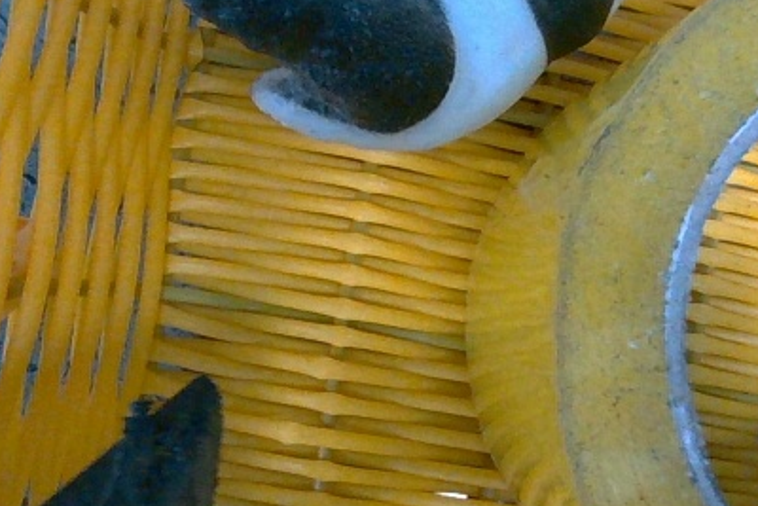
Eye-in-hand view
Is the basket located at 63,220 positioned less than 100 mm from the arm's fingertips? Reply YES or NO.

YES

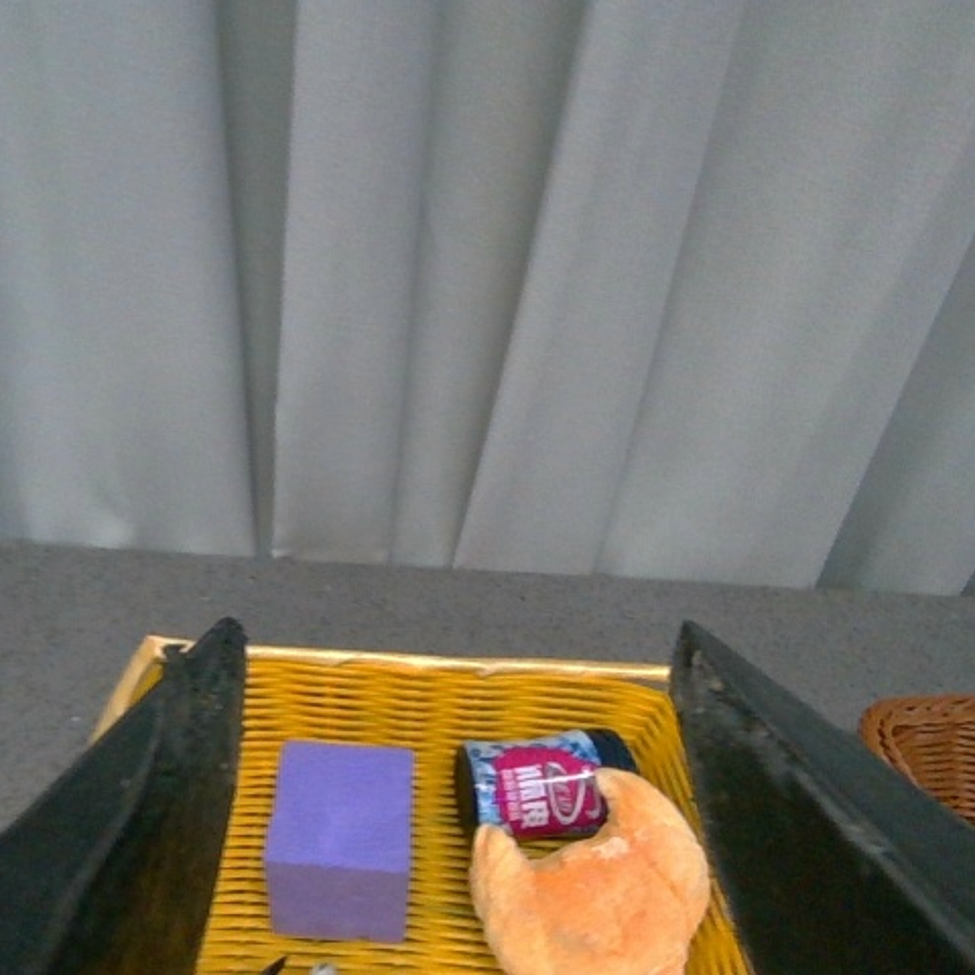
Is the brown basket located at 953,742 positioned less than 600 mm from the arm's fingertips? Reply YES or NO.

YES

